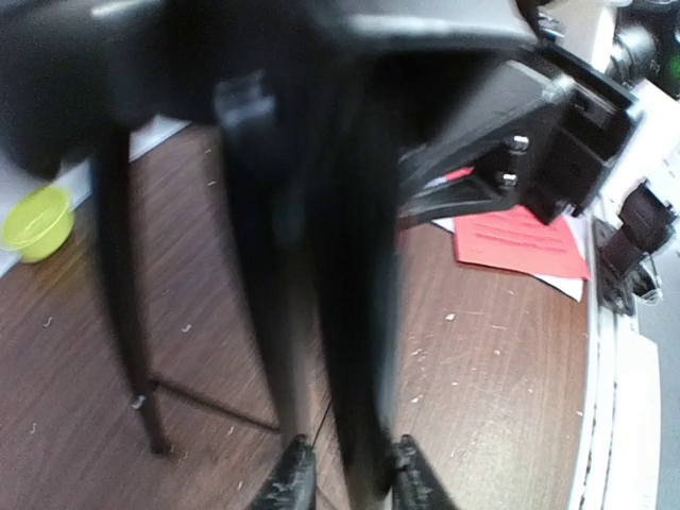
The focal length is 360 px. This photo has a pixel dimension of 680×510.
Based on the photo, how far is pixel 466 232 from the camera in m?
0.455

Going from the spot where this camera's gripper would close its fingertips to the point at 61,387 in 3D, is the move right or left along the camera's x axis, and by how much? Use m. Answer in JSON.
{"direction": "left", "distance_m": 0.287}

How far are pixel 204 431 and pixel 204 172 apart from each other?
36.1 centimetres

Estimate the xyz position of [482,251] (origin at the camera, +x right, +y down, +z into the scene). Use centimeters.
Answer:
(17.1, -1.9, 43.7)

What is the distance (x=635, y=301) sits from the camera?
1.363 ft

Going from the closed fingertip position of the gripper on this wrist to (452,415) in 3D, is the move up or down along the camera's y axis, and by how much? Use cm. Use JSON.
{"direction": "down", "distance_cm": 8.6}

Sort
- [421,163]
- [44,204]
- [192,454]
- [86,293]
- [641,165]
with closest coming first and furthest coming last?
1. [421,163]
2. [192,454]
3. [86,293]
4. [44,204]
5. [641,165]

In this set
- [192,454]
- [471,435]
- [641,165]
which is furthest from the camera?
[641,165]

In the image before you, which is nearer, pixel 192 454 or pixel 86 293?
pixel 192 454

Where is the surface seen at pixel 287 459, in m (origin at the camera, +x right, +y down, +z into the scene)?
(-0.015, 0.046, 0.076)

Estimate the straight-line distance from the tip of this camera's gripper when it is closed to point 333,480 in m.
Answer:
0.206

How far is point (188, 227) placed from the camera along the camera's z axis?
1.344ft

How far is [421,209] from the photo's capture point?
126 mm

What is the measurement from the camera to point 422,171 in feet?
0.357

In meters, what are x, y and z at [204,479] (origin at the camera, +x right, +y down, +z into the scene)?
(-0.119, 0.176, 0.242)

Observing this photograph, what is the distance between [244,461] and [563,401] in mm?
322

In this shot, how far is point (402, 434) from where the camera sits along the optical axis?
289 mm

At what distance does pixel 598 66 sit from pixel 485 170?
71 mm

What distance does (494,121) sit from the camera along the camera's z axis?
0.321ft

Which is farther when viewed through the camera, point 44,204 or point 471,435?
point 44,204

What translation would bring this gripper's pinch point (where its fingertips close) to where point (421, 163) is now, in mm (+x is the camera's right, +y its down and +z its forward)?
(21, -85, 14)

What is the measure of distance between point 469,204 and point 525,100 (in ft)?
0.158

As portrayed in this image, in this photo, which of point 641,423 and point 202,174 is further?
point 202,174

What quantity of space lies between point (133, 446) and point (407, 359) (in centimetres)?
26.9

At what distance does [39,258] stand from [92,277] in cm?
9.7

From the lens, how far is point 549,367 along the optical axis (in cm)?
34.2

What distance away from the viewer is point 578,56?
106 millimetres
